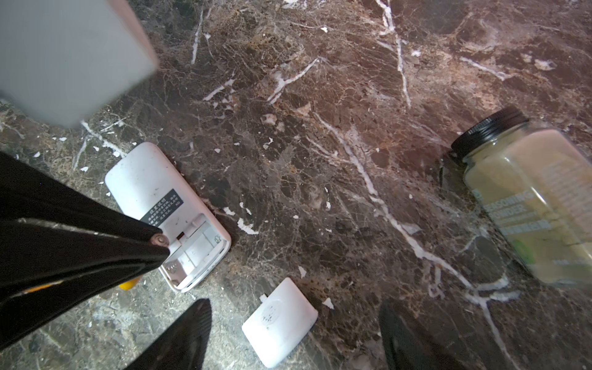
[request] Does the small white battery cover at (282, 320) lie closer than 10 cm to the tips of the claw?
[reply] yep
